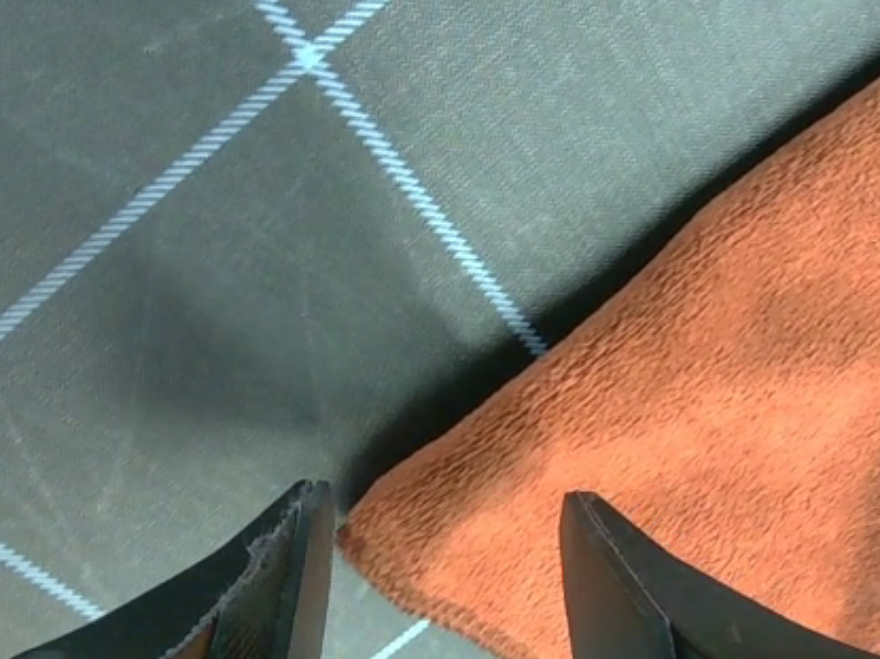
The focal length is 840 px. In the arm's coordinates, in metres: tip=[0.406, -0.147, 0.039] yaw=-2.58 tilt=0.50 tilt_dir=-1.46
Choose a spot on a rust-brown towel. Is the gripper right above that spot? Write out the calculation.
Rust-brown towel: pixel (859, 395)
Where the gripper would land: (429, 464)
Offset right in the picture ≈ 0.096 m
Offset up in the picture ≈ 0.004 m
Picture right, in the arm's axes = (cos(yaw), sin(yaw)) = (cos(-2.58), sin(-2.58)) = (-0.846, -0.533)
Picture up, in the arm's axes = (-sin(yaw), cos(yaw)) = (0.533, -0.846)
Move = offset right × picture right + offset up × picture up = 0.096 × (-0.846, -0.533) + 0.004 × (0.533, -0.846) = (-0.079, -0.055) m
New position = tip + move = (0.406, -0.147) + (-0.079, -0.055) = (0.327, -0.202) m
Distance to move = √((-0.079)² + (-0.055)²) = 0.096 m
Lined up (within 0.02 m)? 0.096 ≥ 0.02, so no
